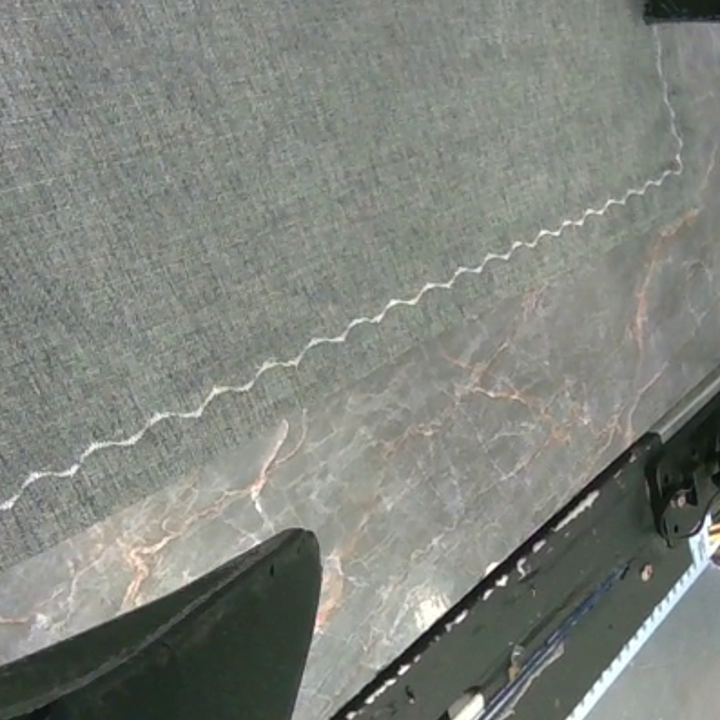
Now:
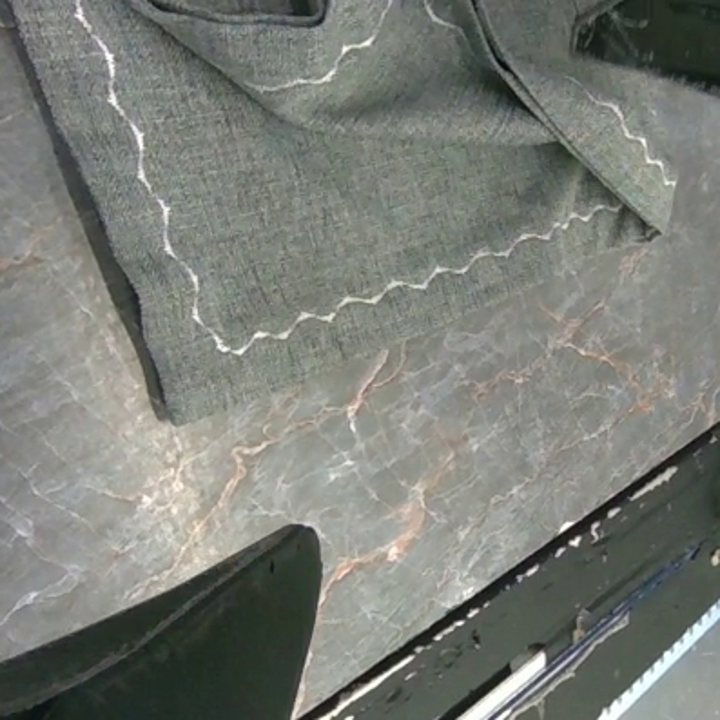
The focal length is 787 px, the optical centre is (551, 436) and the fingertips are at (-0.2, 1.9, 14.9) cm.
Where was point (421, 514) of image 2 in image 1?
[340, 581]
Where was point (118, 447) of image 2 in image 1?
[3, 570]
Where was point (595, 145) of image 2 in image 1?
[488, 191]
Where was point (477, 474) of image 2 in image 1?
[395, 532]
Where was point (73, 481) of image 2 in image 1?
out of view
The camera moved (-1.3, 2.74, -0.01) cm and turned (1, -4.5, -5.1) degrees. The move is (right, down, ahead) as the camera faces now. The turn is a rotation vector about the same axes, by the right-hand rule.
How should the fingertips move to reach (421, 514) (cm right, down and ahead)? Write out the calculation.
Match in image 1: (340, 581)
Lens distortion: small
With the camera's turn undone = (340, 581) rotated by (-1, 4.5, 5.1) degrees = (392, 576)
Shift in y = 576 - 514 = 62 px
Pixels from centre = 576 - 436 = 140 px
Depth = (focal length · move down - pixels from centre · move ahead) / shift = (787 · 2.74 - 140 · (-0.01)) / 62 = (2156.38 - (-1.4)) / 62 = 2157.78 / 62 = 34.8 cm
Right of the camera = (x - centre x) · depth / focal length = (421 - 551) · 34.8 / 787 = -5.7 cm
Down from the camera = (y - centre y) · depth / focal length = (514 - 436) · 34.8 / 787 = 3.4 cm
From the fingertips = (right, down, depth) - fingertips = (-5.7, 3.4, 34.8) - (-0.2, 1.9, 14.9) = (-5.5, 1.5, 19.9) cm
Between the fingers? no
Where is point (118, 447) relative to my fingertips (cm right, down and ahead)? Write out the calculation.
Match in image 1: (3, 570)
Lens distortion: small
With the camera's turn undone = (3, 570) rotated by (-1, 4.5, 5.1) degrees = (79, 533)
Shift in y = 533 - 447 = 86 px
Pixels from centre = 533 - 436 = 97 px
Depth = (focal length · move down - pixels from centre · move ahead) / shift = (787 · 2.74 - 97 · (-0.01)) / 86 = (2156.38 - (-0.97)) / 86 = 2157.35 / 86 = 25.1 cm
Right of the camera = (x - centre x) · depth / focal length = (118 - 551) · 25.1 / 787 = -13.8 cm
Down from the camera = (y - centre y) · depth / focal length = (447 - 436) · 25.1 / 787 = 0.4 cm
From the fingertips = (right, down, depth) - fingertips = (-13.8, 0.4, 25.1) - (-0.2, 1.9, 14.9) = (-13.6, -1.5, 10.2) cm
Between the fingers? no
